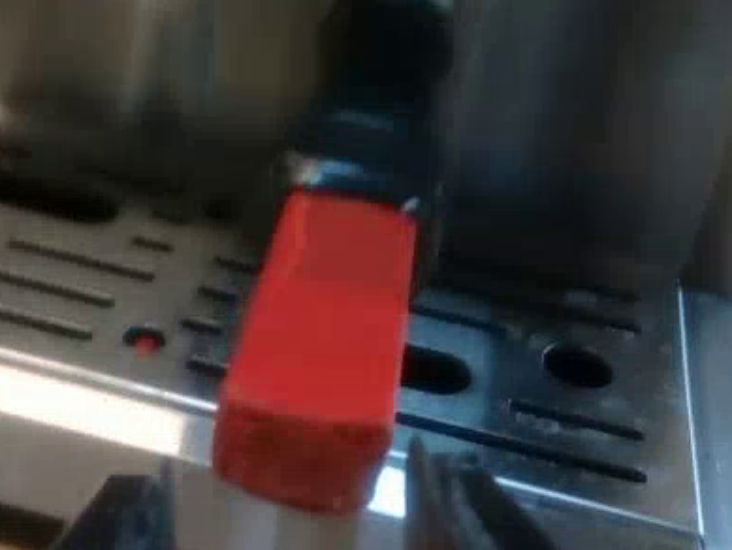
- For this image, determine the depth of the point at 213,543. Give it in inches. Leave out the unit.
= 10.3
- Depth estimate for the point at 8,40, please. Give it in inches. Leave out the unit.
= 13.9
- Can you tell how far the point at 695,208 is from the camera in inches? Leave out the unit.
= 13.8
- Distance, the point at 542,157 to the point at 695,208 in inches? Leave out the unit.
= 1.8
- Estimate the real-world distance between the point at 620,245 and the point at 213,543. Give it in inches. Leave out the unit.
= 6.5
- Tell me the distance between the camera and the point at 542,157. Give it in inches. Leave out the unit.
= 13.8
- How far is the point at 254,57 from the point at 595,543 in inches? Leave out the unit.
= 6.7
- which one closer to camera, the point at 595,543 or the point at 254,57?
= point at 595,543
